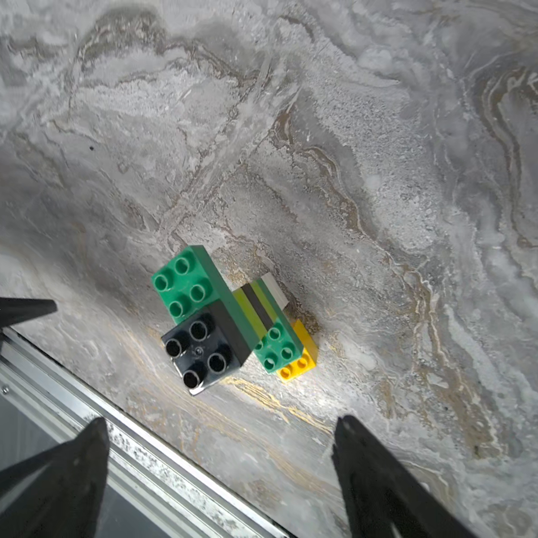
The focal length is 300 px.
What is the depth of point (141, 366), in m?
0.341
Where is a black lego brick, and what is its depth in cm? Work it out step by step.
Location: (195, 344)
Edges: (174, 365), (238, 328)
Size in pixels = sqrt((238 - 174)^2 + (365 - 328)^2) = 74 px
Actual size: about 3.5 cm
Depth = focal length * actual size / size in pixels = 300 * 3.5 / 74 = 14.2 cm
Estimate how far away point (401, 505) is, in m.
0.064
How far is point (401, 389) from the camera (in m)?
0.253
